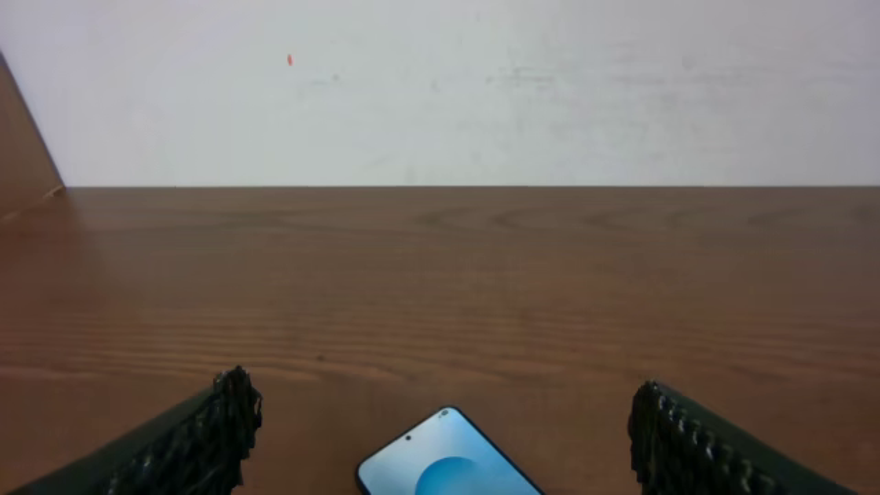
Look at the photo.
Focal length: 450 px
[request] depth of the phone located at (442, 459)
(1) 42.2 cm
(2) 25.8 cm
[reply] (2) 25.8 cm
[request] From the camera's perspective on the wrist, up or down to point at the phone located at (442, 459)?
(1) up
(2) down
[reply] (2) down
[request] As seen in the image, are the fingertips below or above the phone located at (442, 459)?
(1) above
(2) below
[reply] (1) above
